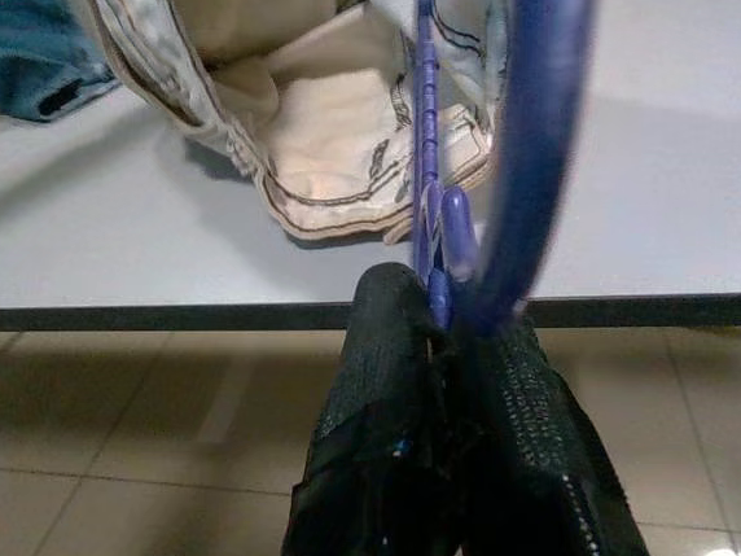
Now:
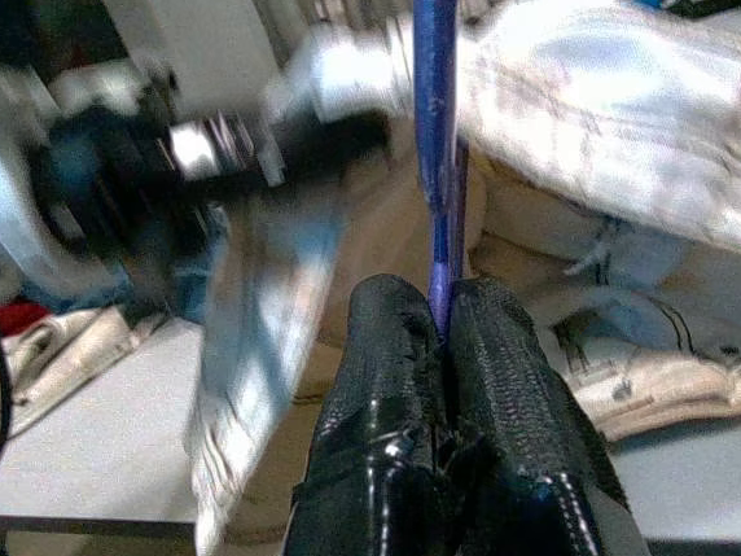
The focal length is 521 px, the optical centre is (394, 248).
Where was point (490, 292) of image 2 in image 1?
on the gripper
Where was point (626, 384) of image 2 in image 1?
hidden
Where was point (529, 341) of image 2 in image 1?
on the gripper
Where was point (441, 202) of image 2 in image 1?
moved
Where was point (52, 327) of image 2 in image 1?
out of view
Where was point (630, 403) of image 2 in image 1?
hidden
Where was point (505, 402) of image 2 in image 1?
on the gripper
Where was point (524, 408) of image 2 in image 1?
on the gripper
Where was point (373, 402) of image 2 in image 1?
on the gripper
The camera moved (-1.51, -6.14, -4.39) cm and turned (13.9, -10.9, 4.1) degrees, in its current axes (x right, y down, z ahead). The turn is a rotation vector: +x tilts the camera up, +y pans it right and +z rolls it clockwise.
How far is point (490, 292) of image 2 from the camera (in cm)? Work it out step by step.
Same point in image 1: it moves with the camera, so can't triangulate
Depth: about 8.6 cm
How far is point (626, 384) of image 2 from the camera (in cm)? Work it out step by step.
Same point in image 1: hidden, so can't triangulate
Depth: about 26.7 cm
